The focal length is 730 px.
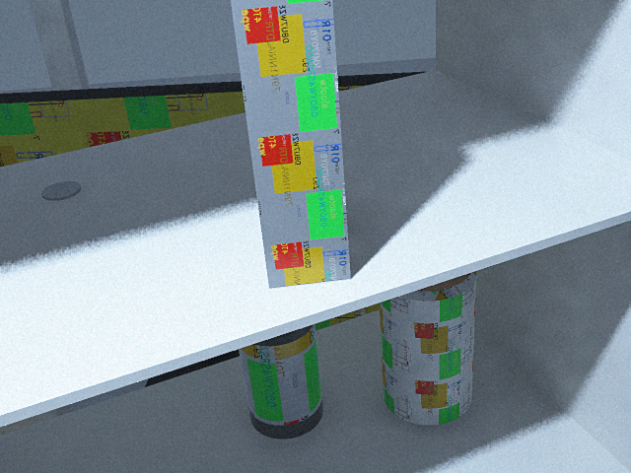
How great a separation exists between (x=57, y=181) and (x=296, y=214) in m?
0.223

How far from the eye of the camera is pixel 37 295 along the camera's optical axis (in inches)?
14.46

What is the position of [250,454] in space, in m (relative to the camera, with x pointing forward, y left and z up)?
(0.570, 0.050, -0.171)

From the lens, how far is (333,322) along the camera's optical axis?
90.2 cm

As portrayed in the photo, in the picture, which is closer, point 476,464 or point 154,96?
point 476,464

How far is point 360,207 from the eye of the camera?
421 millimetres

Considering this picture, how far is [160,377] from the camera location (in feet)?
3.302

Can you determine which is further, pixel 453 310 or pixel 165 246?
pixel 453 310

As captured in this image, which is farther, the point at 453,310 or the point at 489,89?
the point at 489,89

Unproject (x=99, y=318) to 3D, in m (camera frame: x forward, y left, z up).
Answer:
(0.345, 0.102, -0.039)

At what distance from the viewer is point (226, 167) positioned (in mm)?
485

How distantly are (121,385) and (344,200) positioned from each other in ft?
0.417

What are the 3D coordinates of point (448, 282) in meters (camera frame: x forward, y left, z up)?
(0.512, -0.093, -0.032)

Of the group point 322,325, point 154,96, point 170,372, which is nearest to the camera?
point 154,96

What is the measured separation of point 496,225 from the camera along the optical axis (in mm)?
391

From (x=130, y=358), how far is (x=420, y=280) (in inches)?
5.49

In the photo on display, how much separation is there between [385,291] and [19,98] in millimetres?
588

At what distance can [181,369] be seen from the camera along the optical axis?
101.9 cm

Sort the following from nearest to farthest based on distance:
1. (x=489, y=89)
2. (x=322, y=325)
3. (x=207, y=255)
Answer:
1. (x=207, y=255)
2. (x=489, y=89)
3. (x=322, y=325)

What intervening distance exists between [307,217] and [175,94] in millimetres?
474

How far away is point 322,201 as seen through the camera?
0.335m

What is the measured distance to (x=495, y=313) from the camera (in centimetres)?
64.4

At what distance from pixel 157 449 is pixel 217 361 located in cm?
37.9
